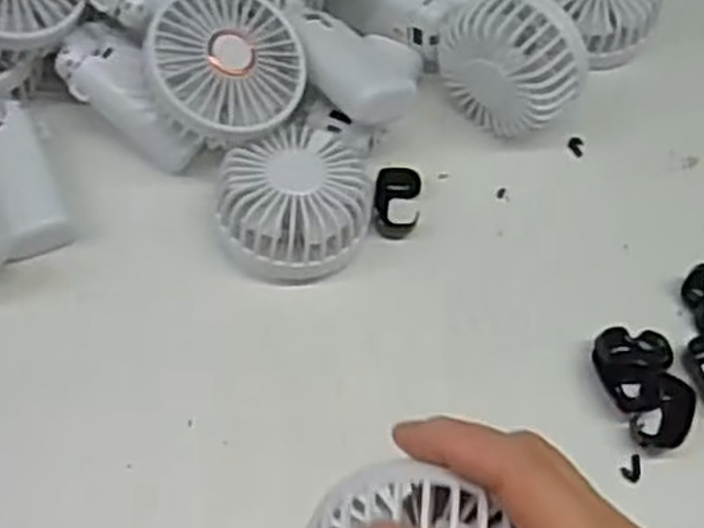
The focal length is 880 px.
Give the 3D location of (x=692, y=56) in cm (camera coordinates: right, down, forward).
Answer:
(23.9, -14.6, 63.2)

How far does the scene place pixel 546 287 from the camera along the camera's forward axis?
51.7cm

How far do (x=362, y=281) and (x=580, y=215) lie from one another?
146mm

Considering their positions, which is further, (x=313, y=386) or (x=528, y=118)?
(x=528, y=118)

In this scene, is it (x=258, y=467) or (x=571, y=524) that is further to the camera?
(x=258, y=467)

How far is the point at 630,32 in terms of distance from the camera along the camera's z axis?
23.38 inches

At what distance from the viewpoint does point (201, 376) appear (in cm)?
46.9

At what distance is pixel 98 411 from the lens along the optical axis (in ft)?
1.470

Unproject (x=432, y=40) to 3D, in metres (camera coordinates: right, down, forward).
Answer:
(0.051, -0.141, 0.563)

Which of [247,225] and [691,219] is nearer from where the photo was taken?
[247,225]

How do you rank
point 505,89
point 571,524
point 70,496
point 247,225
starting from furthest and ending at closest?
1. point 505,89
2. point 247,225
3. point 70,496
4. point 571,524

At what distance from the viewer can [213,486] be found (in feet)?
1.452

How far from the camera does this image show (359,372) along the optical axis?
0.482 m

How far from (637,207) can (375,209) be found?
0.548ft

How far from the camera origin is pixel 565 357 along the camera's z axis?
487mm

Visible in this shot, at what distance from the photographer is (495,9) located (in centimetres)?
51.9

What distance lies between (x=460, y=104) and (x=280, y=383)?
221mm

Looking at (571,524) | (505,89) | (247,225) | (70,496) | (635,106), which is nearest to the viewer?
(571,524)

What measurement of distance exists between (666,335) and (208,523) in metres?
0.269

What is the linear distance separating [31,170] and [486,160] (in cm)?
27.5

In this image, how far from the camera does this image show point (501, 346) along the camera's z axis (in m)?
0.491

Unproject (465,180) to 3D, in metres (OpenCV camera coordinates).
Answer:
(0.071, -0.052, 0.554)

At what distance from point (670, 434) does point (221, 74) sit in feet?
1.007
